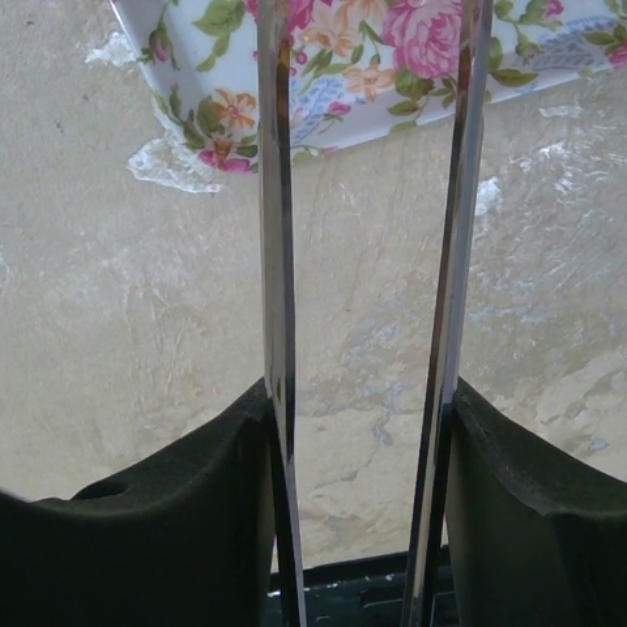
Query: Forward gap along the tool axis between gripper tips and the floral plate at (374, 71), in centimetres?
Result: 9.6 centimetres forward.
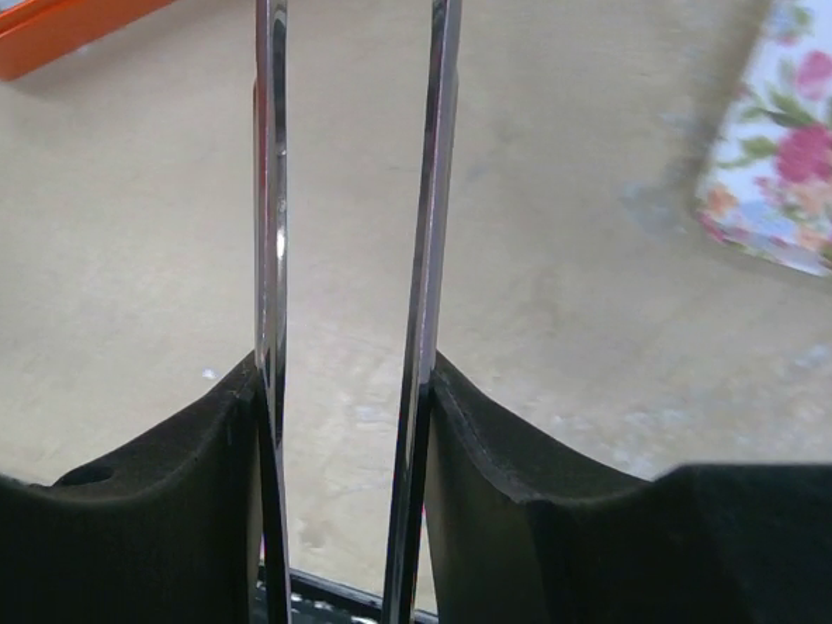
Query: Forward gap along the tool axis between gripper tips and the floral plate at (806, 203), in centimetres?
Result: 12.2 centimetres forward.
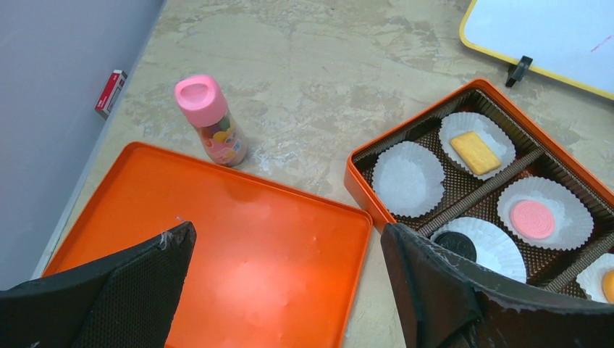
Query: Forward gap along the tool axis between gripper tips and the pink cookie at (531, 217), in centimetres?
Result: 11.4 centimetres forward.
